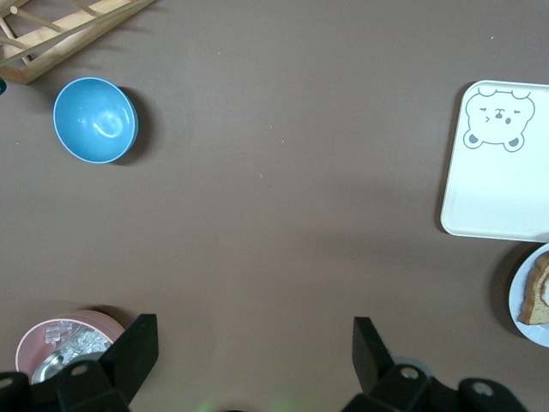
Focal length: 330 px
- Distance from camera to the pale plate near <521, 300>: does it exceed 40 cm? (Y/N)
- Y.
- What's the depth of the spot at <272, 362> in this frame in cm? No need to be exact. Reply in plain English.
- Estimated at 67 cm.
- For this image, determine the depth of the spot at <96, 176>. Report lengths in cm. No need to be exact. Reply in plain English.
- About 61 cm.
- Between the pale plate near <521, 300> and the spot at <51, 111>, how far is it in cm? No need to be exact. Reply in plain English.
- It comes to 91 cm.
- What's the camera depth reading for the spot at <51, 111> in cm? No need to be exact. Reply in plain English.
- 59 cm or so.
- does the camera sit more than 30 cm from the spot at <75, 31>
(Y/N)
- Y.
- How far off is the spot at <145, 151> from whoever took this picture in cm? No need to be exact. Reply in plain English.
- Roughly 59 cm.
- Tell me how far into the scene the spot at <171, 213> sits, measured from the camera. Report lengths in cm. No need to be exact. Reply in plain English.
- Roughly 62 cm from the viewpoint.
